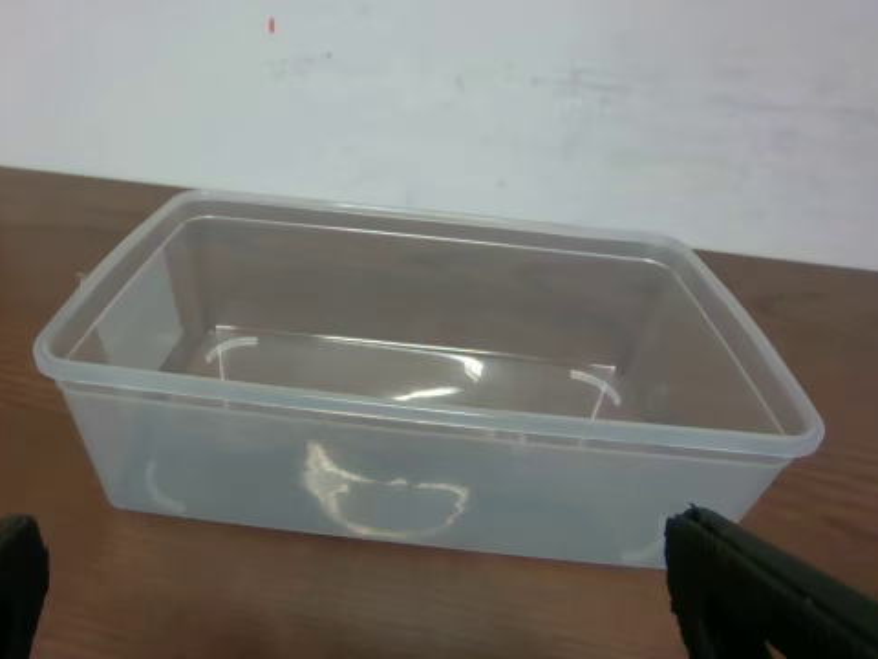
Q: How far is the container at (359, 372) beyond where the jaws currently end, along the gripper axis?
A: 27.5 cm from the fingertips.
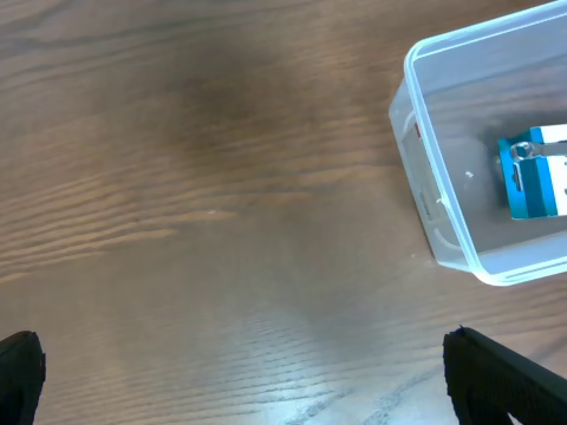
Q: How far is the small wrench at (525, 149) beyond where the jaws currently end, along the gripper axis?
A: 24.7 cm from the fingertips.
